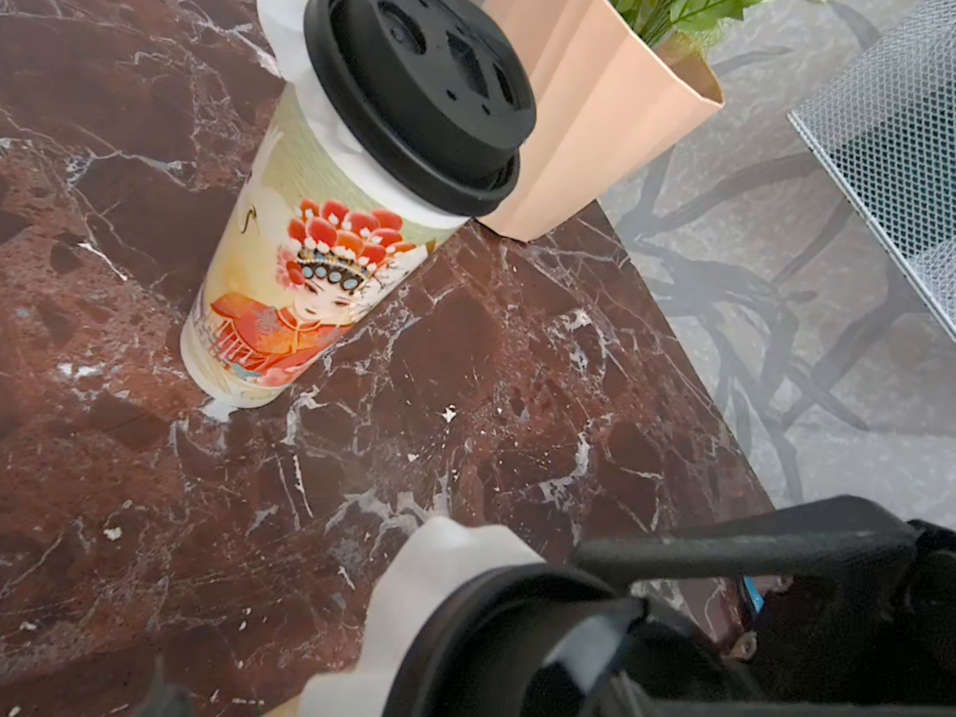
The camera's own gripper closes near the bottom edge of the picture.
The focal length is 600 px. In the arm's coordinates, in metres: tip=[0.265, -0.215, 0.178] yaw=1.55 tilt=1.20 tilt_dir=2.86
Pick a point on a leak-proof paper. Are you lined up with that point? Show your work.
Leak-proof paper: at (418, 585)
Going straight down, the gripper lands at: (391, 715)
Gap right in the picture ≈ 0.013 m
Gap up in the picture ≈ 0.025 m
Picture right, in the arm's axes = (cos(yaw), sin(yaw)) = (cos(1.55), sin(1.55)) = (0.021, 1.000)
Picture up, in the arm's axes = (-sin(yaw), cos(yaw)) = (-1.000, 0.021)
Move = gap right × picture right + gap up × picture up = 0.013 × (0.021, 1.000) + 0.025 × (-1.000, 0.021) = (-0.025, 0.014) m
New position = tip + move = (0.265, -0.215) + (-0.025, 0.014) = (0.240, -0.201) m
Distance to move = √((-0.025)² + 0.014²) = 0.029 m
Lined up (within 0.02 m)? 0.029 ≥ 0.02, so no
